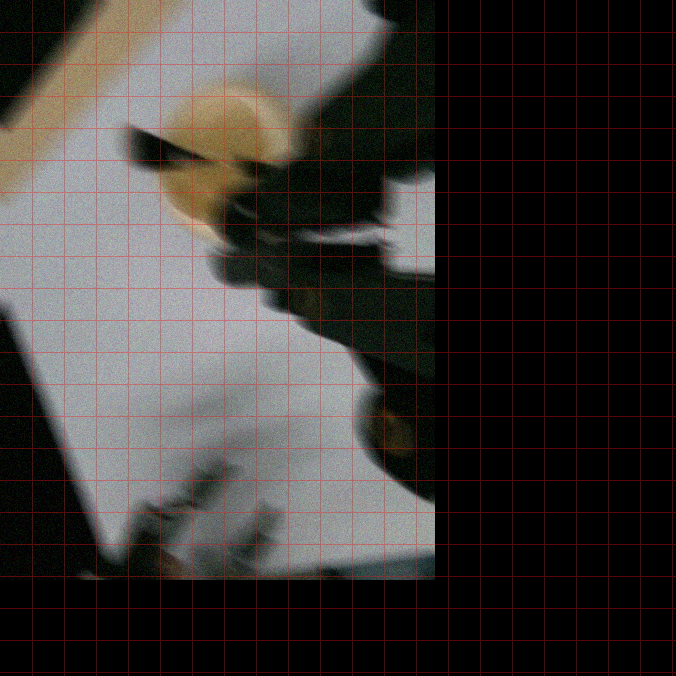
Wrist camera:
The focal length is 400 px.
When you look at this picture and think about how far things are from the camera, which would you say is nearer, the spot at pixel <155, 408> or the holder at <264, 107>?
The holder at <264, 107>
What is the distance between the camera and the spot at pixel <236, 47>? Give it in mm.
Roughly 331 millimeters
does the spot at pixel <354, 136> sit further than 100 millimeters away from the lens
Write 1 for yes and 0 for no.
0
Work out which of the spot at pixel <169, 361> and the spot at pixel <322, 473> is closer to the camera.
The spot at pixel <322, 473>
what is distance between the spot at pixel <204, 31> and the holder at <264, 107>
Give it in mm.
Roughly 173 millimeters
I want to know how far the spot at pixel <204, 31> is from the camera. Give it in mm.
Roughly 343 millimeters
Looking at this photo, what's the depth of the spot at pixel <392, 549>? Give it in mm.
Roughly 324 millimeters
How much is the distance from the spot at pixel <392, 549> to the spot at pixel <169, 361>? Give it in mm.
Roughly 253 millimeters
